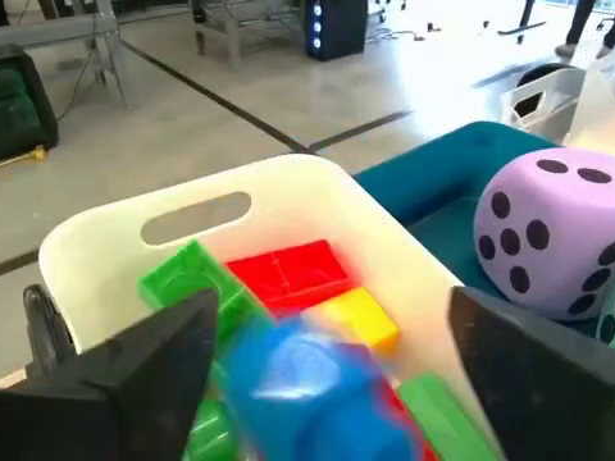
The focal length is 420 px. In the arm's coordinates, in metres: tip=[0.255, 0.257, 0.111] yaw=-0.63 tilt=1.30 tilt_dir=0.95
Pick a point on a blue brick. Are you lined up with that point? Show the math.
Blue brick: pixel (300, 386)
Where the gripper would land if lowered straight down: (336, 416)
Offset right in the image: about -0.012 m
Offset up in the image: about 0.008 m
Image right, in the arm's axes = (cos(yaw), sin(yaw)) = (cos(-0.63), sin(-0.63)) = (0.808, -0.589)
Image up, in the arm's axes = (-sin(yaw), cos(yaw)) = (0.589, 0.808)
Move = offset right * image right + offset up * image up = -0.012 * (0.808, -0.589) + 0.008 * (0.589, 0.808) = (-0.005, 0.014) m
Target = tip + move = (0.255, 0.257) + (-0.005, 0.014) = (0.250, 0.271) m
Distance to move = sqrt((-0.005)^2 + 0.014^2) = 0.015 m
Lined up (within 0.02 m)? 0.015 < 0.02, so yes
